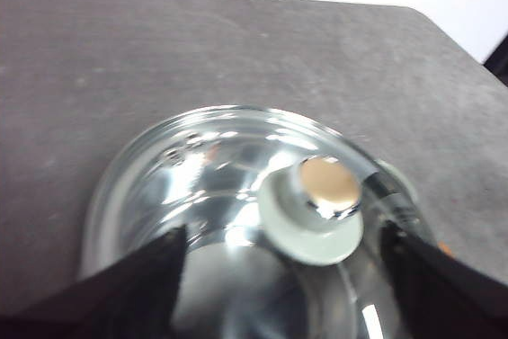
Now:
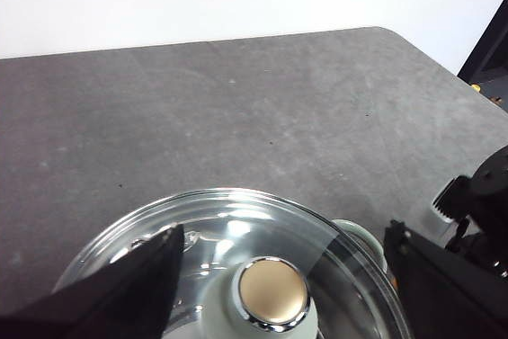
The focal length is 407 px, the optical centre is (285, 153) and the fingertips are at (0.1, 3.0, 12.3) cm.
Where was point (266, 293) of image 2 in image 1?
[324, 183]
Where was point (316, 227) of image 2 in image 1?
[354, 162]
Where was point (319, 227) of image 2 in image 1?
[358, 161]
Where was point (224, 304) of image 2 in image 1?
[279, 196]
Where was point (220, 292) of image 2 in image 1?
[275, 185]
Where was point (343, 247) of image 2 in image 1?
[380, 185]
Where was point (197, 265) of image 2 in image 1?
[225, 190]
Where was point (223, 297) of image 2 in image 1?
[278, 189]
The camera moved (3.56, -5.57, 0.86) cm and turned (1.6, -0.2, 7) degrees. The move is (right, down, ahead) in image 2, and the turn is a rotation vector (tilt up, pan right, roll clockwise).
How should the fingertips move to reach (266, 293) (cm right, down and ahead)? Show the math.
In image 1: (324, 183)
Lens distortion: small
With the camera's turn undone = (324, 183) rotated by (-1.6, 0.2, -7) degrees = (330, 189)
Shift in y = 189 - 293 = -104 px
Pixels from centre = 189 - 153 = 36 px
Depth = (focal length * move down - pixels from centre * move ahead) / shift = (407 * (-5.57) - 36 * 0.86) / (-104) = (-2266.99 - 30.96) / (-104) = -2297.95 / (-104) = 22.1 cm
Right of the camera = (x - centre x) * depth / focal length = (266 - 285) * 22.1 / 407 = -1.0 cm
Down from the camera = (y - centre y) * depth / focal length = (293 - 153) * 22.1 / 407 = 7.6 cm
Offset = (right, down, depth) - fingertips = (-1.0, 7.6, 22.1) - (0.1, 3.0, 12.3) = (-1.1, 4.6, 9.8) cm
Between the fingers? no
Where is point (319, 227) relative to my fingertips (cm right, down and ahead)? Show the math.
In image 1: (358, 161)
Lens distortion: small
With the camera's turn undone = (358, 161) rotated by (-1.6, 0.2, -7) degrees = (361, 163)
Shift in y = 163 - 227 = -64 px
Pixels from centre = 163 - 153 = 10 px
Depth = (focal length * move down - pixels from centre * move ahead) / shift = (407 * (-5.57) - 10 * 0.86) / (-64) = (-2266.99 - 8.6) / (-64) = -2275.59 / (-64) = 35.6 cm
Right of the camera = (x - centre x) * depth / focal length = (319 - 285) * 35.6 / 407 = 3.0 cm
Down from the camera = (y - centre y) * depth / focal length = (227 - 153) * 35.6 / 407 = 6.5 cm
Offset = (right, down, depth) - fingertips = (3.0, 6.5, 35.6) - (0.1, 3.0, 12.3) = (2.9, 3.5, 23.3) cm
Between the fingers? no
